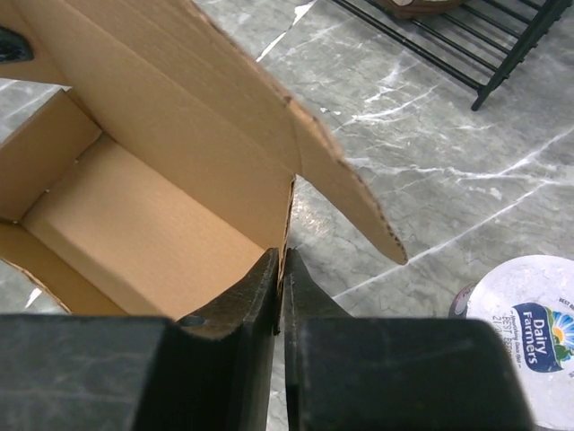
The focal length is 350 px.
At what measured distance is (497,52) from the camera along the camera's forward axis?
250 mm

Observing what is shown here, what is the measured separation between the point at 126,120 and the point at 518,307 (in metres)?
0.224

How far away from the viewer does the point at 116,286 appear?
0.793 ft

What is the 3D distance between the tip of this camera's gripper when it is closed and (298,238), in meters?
0.095

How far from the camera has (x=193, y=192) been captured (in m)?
0.241

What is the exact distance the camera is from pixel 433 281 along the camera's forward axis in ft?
0.741

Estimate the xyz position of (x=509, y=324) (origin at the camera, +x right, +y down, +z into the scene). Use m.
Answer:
(0.097, 0.050, 0.157)

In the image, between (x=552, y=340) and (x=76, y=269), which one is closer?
(x=552, y=340)

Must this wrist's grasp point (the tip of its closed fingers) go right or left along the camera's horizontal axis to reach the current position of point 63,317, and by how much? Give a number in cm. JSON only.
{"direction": "left", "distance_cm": 1.8}

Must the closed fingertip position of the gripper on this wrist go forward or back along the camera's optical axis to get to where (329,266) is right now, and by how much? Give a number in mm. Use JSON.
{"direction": "forward", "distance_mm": 88}

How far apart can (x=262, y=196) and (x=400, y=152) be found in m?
0.128

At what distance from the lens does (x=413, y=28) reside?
10.42 inches

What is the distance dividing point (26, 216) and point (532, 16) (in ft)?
1.289

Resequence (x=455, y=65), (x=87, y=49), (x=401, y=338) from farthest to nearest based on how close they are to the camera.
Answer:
(x=455, y=65) → (x=87, y=49) → (x=401, y=338)

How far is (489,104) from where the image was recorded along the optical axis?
0.807ft

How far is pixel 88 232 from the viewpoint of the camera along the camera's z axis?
251 mm

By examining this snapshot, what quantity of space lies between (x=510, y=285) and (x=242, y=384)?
0.477 ft

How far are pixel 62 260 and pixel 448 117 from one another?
290 millimetres

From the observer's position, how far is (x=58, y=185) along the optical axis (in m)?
0.259

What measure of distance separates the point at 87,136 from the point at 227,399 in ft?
0.842

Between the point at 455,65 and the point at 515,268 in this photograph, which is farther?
the point at 455,65

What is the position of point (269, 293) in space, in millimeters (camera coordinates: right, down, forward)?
(-7, 24, 107)

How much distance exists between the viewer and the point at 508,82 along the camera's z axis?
0.247 m

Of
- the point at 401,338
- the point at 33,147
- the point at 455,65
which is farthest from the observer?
the point at 455,65

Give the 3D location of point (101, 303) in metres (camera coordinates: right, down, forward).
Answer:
(-0.127, 0.059, 0.232)

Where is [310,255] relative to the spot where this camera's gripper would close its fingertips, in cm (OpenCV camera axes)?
(1.7, 1.0, 9.1)

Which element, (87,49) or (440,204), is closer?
(87,49)
